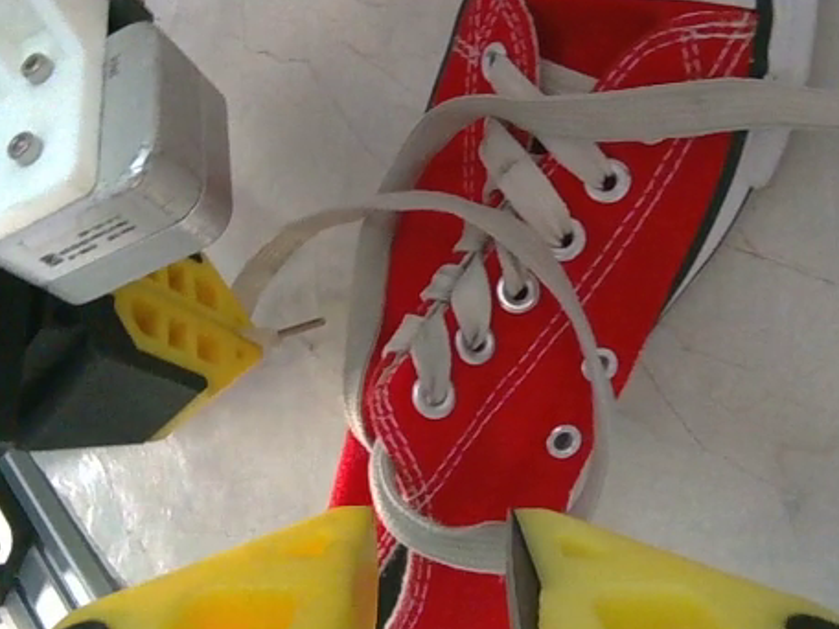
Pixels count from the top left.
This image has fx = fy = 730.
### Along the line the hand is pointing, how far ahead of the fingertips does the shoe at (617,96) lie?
3.4 inches

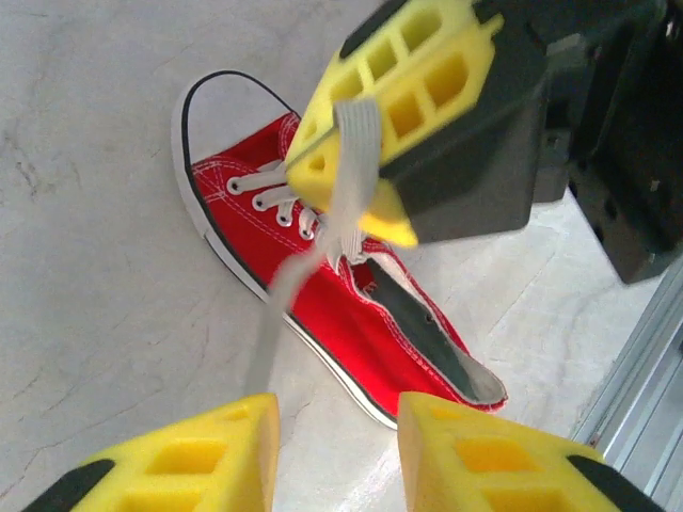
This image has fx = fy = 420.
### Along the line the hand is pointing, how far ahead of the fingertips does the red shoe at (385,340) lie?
4.5 inches

